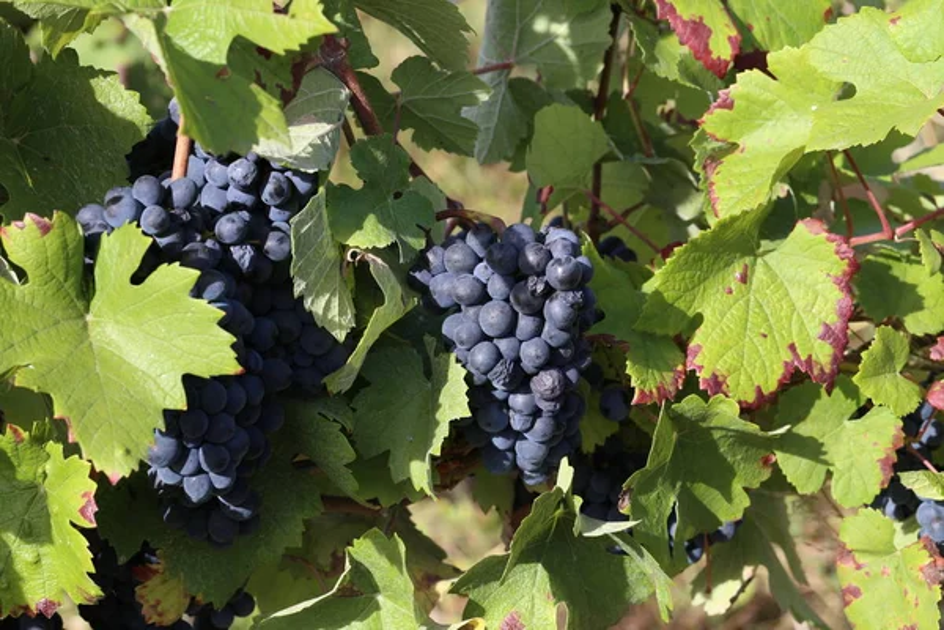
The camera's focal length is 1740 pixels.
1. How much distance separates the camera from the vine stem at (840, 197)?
Approximately 81.8 cm.
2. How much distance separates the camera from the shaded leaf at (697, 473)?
Approximately 77.3 cm.
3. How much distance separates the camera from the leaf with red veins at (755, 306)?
Approximately 74.9 cm.
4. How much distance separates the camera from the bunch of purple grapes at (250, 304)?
Approximately 69.6 cm.
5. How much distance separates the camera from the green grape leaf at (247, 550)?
Approximately 74.5 cm.
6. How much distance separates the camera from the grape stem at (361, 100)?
Approximately 73.9 cm.
